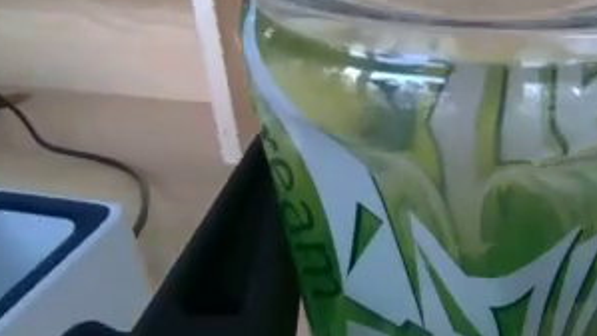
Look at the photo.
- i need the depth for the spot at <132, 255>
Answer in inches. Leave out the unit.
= 13.6
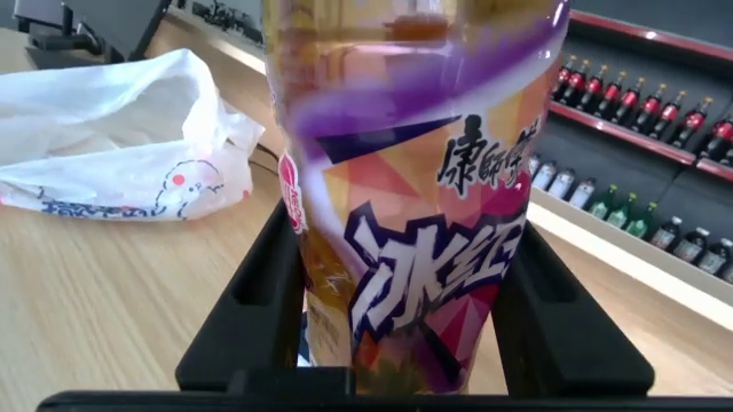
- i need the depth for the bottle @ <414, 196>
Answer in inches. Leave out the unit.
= 2.7
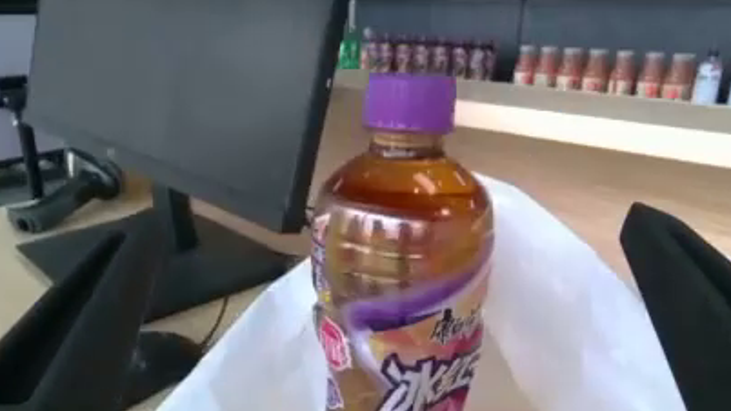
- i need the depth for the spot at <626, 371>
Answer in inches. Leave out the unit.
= 9.7
